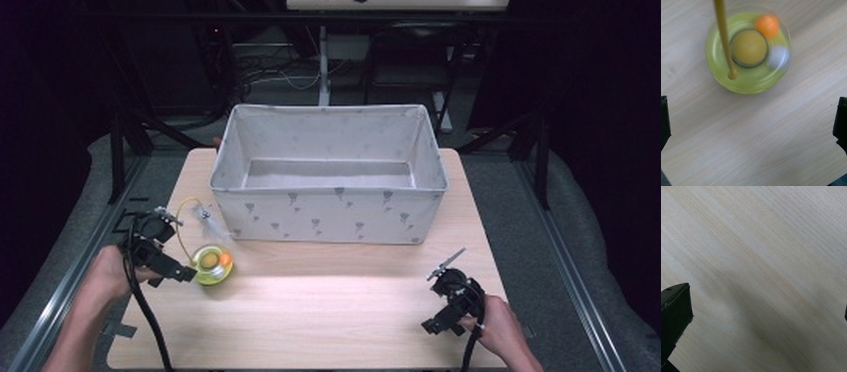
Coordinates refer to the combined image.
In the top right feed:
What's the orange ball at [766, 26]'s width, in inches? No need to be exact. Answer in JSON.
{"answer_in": 1}
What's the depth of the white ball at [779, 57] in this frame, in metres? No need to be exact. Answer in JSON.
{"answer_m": 0.16}
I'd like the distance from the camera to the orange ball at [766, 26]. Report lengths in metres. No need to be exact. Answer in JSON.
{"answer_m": 0.15}
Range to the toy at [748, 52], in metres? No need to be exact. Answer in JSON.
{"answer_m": 0.15}
